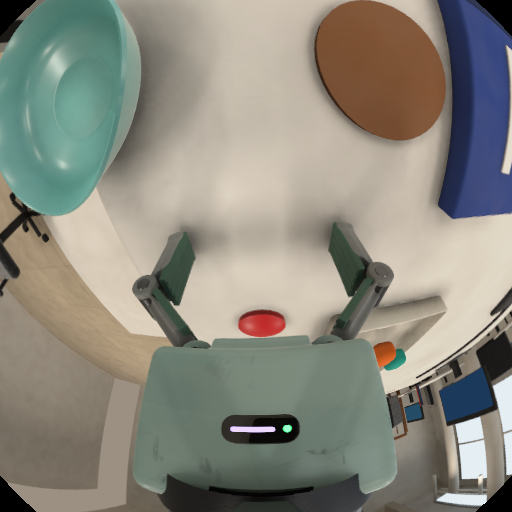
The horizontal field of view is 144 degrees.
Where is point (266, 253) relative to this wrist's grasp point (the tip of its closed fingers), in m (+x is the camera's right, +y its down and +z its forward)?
(0.005, 0.009, 0.015)

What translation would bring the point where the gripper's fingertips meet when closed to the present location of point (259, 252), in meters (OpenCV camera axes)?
(0.000, 0.008, 0.014)

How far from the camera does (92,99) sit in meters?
0.064

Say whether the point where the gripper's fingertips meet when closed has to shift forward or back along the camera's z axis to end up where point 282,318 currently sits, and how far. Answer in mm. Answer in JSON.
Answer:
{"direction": "forward", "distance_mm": 68}

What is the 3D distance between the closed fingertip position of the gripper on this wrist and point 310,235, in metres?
0.036

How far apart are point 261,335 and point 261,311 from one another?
1.55 inches

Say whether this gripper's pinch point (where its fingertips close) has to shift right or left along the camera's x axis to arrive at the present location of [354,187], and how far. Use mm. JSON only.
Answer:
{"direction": "right", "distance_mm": 60}

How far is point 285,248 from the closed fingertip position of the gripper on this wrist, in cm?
2.3

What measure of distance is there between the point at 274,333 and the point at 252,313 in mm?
42

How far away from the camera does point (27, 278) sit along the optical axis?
139.0cm

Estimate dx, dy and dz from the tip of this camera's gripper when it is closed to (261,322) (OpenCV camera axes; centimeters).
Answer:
(0.3, 7.9, 6.3)

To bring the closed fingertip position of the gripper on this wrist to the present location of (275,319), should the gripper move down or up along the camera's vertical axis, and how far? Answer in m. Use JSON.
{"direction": "down", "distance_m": 0.076}

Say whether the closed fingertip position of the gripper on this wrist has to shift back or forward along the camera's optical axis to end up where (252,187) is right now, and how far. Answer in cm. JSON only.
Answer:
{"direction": "back", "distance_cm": 2.0}

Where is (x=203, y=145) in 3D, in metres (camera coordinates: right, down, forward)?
(-0.029, -0.061, 0.098)

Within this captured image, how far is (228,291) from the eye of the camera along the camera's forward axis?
181 millimetres

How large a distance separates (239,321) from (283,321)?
0.152 ft

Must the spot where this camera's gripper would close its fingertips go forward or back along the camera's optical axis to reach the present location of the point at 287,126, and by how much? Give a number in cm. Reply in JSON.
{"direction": "back", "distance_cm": 4.4}

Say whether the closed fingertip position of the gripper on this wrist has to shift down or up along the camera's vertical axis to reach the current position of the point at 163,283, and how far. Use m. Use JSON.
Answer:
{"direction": "down", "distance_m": 0.026}

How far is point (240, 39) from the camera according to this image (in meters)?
0.059

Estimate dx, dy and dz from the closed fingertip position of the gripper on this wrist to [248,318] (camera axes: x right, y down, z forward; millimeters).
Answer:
(-11, 74, 63)
